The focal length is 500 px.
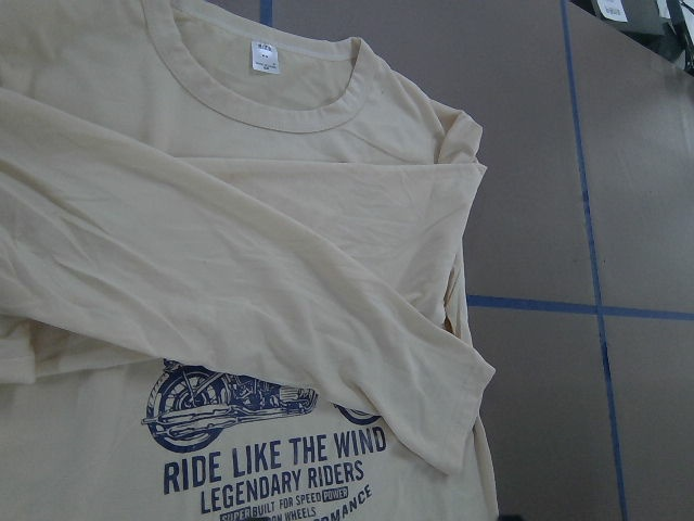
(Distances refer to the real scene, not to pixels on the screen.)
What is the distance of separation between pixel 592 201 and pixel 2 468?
0.593m

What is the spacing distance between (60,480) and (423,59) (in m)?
0.434

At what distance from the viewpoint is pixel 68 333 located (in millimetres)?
274

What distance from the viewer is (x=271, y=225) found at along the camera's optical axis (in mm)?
351

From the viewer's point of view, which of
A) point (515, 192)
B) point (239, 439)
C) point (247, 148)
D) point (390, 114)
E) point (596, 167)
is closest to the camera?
point (239, 439)

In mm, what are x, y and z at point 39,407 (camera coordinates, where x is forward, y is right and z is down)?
(262, -160, 75)

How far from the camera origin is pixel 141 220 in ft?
1.001

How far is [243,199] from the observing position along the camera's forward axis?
34.2cm

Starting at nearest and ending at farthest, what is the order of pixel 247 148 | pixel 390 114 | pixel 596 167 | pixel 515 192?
pixel 247 148, pixel 390 114, pixel 515 192, pixel 596 167

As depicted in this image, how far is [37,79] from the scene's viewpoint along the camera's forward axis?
0.293 m

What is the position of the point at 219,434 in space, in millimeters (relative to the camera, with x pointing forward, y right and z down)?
(309, -78, 105)

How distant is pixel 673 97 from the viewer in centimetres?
76.9

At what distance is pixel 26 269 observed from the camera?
26.8cm

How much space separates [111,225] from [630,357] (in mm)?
547

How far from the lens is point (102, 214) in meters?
0.294

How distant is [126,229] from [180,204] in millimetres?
37

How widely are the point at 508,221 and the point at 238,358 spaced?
12.08 inches

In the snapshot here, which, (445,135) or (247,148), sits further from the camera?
(445,135)

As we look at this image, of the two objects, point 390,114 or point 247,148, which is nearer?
point 247,148

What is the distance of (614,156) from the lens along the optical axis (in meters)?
0.634

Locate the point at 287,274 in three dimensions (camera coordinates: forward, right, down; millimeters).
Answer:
(350, -41, 7)

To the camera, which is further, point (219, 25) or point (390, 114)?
point (390, 114)

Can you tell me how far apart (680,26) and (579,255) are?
72.3 centimetres
